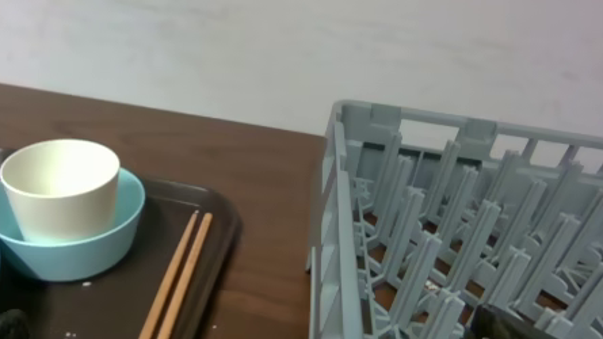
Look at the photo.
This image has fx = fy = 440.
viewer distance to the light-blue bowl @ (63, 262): 30.9 cm
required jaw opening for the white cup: 6.8 cm
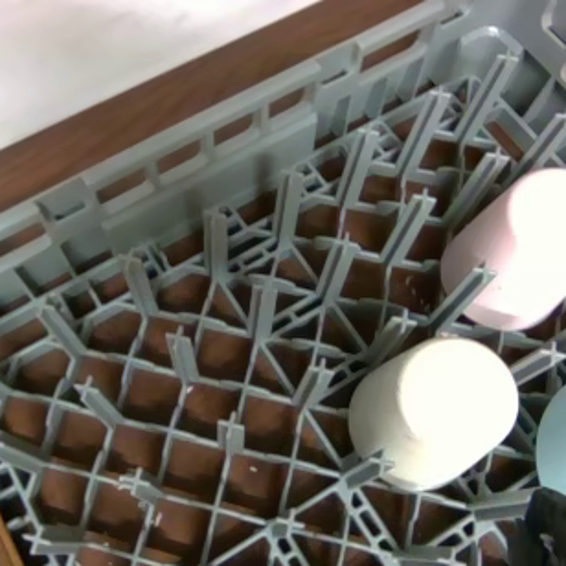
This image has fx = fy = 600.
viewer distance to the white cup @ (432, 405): 27.9 cm
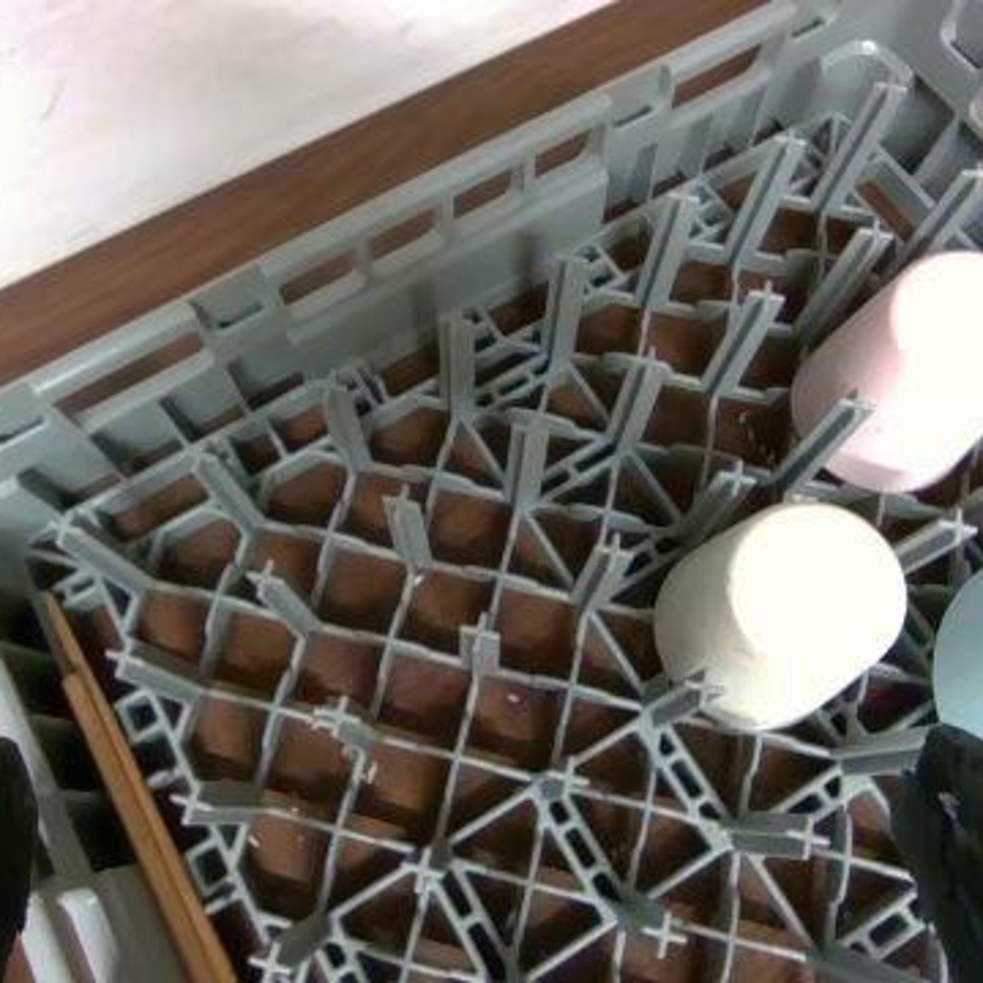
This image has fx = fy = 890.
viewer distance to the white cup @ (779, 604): 27.9 cm
